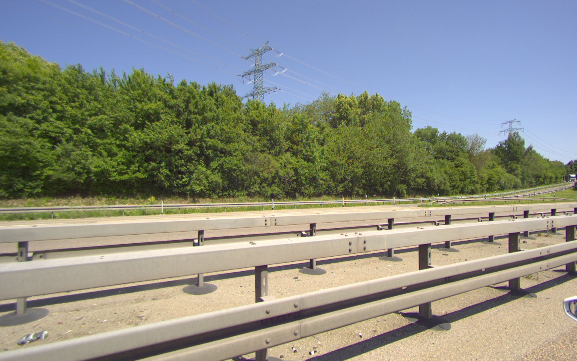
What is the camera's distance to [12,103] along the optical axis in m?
22.6

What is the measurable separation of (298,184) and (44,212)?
3183cm

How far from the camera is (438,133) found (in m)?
68.2

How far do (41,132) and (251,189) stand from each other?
18.5 m

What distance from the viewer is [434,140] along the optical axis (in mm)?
68823

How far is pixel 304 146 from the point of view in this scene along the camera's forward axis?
39001 millimetres

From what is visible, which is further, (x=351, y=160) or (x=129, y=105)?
(x=351, y=160)

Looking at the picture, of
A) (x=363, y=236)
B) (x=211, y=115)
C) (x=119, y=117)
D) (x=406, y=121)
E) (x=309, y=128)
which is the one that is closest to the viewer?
(x=363, y=236)

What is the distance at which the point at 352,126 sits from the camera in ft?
141

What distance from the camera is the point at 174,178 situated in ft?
92.2

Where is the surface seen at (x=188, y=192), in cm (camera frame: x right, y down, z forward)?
(-1010, 95, 2930)

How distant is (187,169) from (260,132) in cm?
1365

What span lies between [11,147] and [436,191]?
2492 inches

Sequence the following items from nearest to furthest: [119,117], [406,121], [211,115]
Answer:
[119,117], [211,115], [406,121]

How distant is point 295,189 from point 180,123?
1547 cm

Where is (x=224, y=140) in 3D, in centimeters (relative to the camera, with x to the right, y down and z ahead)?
(-749, -458, 3332)

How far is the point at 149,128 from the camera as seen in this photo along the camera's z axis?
25.8 metres

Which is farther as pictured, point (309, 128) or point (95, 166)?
point (309, 128)

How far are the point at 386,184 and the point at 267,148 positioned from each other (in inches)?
941

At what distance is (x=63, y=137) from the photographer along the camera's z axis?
80.6 ft

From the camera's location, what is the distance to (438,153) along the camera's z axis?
65589 mm

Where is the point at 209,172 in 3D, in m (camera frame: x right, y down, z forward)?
(-8.33, -1.00, 30.45)

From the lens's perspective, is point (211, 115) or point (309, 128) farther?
point (309, 128)
